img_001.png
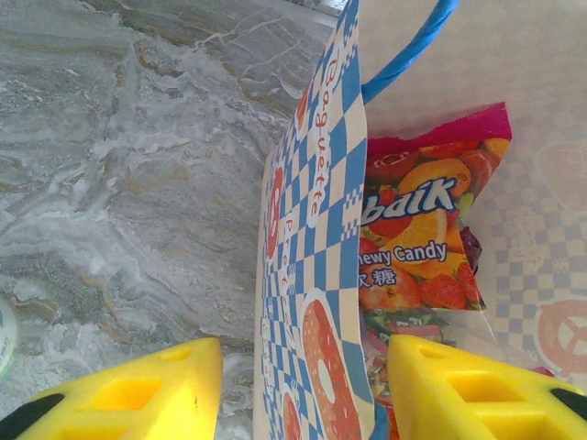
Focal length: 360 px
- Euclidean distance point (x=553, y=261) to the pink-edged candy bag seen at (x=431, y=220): 5.4 inches
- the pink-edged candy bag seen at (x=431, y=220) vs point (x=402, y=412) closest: point (x=402, y=412)
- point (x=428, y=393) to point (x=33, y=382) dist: 12.8 inches
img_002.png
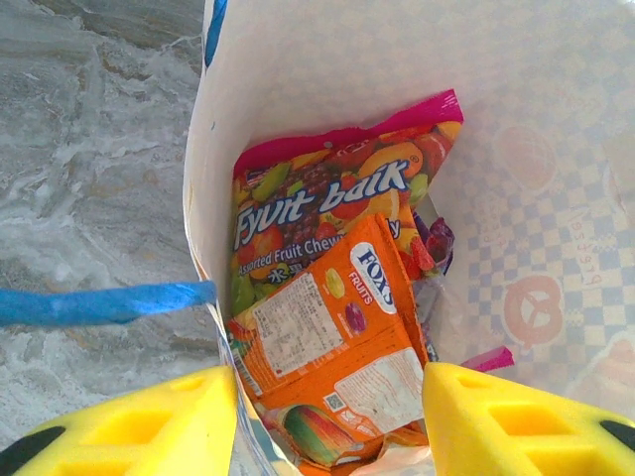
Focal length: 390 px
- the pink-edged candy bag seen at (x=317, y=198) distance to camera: 11.0 inches
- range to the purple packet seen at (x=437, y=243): 13.1 inches
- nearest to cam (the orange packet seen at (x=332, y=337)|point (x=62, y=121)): the orange packet seen at (x=332, y=337)
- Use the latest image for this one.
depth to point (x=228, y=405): 3.4 inches
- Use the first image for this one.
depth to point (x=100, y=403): 2.5 inches
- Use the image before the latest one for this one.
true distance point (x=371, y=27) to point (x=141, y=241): 10.0 inches
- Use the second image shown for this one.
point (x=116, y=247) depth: 13.3 inches
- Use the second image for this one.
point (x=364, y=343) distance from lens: 8.8 inches
